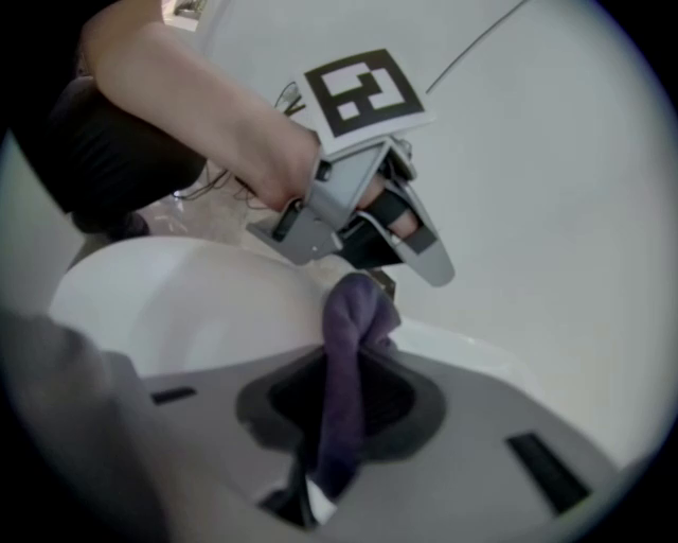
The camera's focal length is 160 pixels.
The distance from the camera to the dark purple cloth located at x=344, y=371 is nine centimetres.
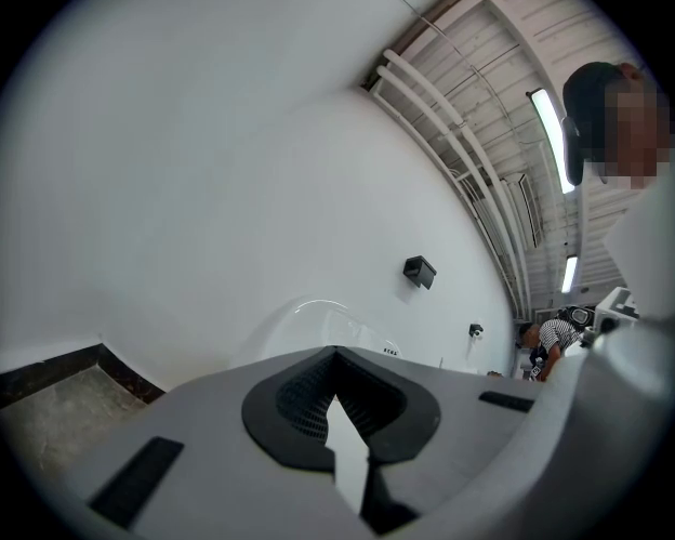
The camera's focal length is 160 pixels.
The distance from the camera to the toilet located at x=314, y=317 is thirty-two centimetres.
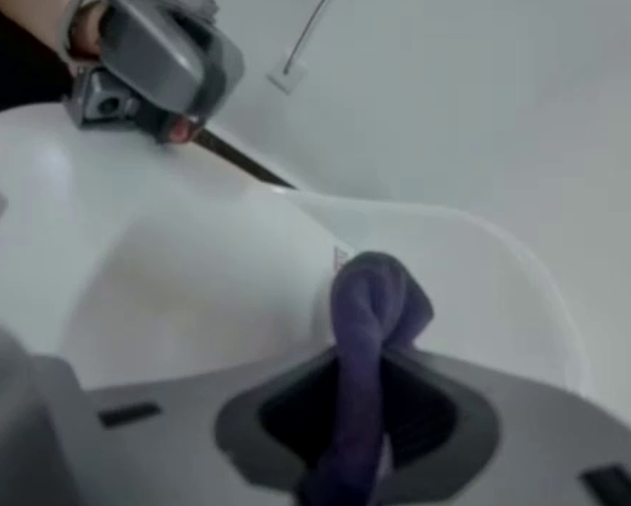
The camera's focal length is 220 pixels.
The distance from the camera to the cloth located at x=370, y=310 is ten centimetres.
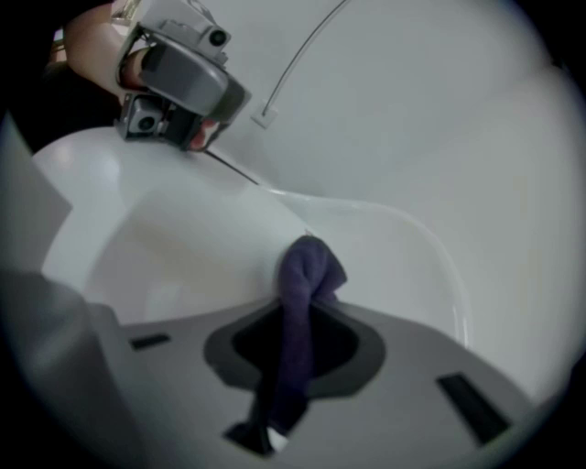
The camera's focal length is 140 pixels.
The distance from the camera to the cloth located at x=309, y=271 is eleven centimetres.
